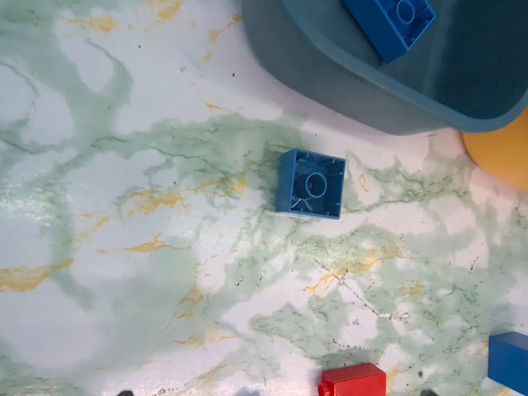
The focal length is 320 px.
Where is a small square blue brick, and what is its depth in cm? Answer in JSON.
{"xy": [310, 187], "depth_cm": 18.3}
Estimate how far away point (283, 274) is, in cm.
19.3
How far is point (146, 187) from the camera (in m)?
0.164
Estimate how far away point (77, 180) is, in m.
0.153
